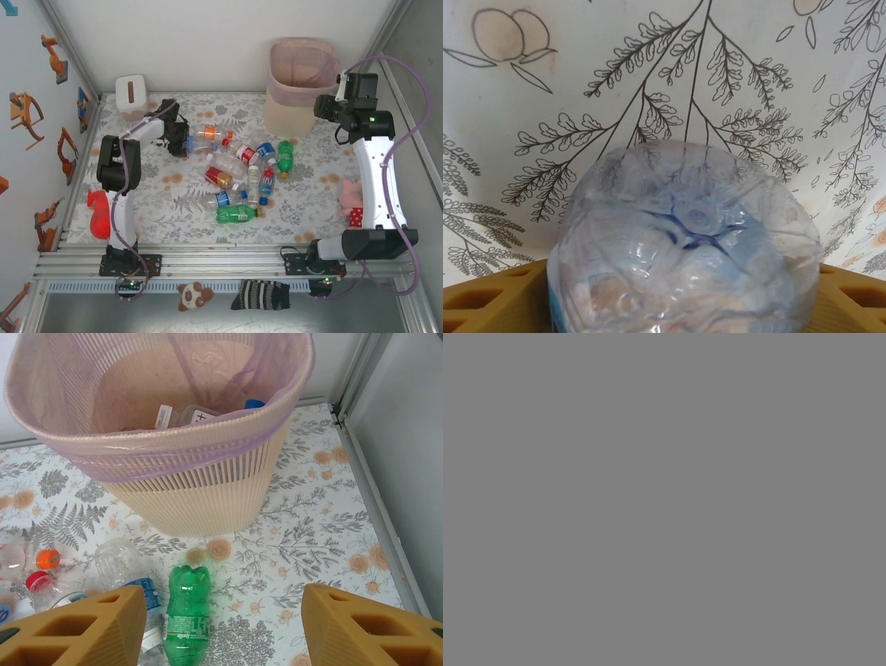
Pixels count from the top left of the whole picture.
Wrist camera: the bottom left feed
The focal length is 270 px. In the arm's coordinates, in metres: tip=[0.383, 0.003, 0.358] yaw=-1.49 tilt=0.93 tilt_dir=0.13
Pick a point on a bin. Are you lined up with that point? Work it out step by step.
Bin: pixel (207, 499)
Spot straight below the gripper: (240, 628)
Error right in the image ~ -0.030 m
Error up in the image ~ 0.126 m
Image right, in the arm's axes = (cos(yaw), sin(yaw)) = (cos(-1.49), sin(-1.49)) = (0.081, -0.997)
Image up, in the arm's axes = (-sin(yaw), cos(yaw)) = (0.997, 0.081)
Move = error right * image right + error up * image up = -0.030 * (0.081, -0.997) + 0.126 * (0.997, 0.081) = (0.123, 0.040) m
New position = tip + move = (0.383, 0.003) + (0.123, 0.040) = (0.506, 0.043) m
Length of the move = sqrt(0.123**2 + 0.040**2) = 0.129 m
Lined up (within 0.02 m)? 0.129 >= 0.02, so no
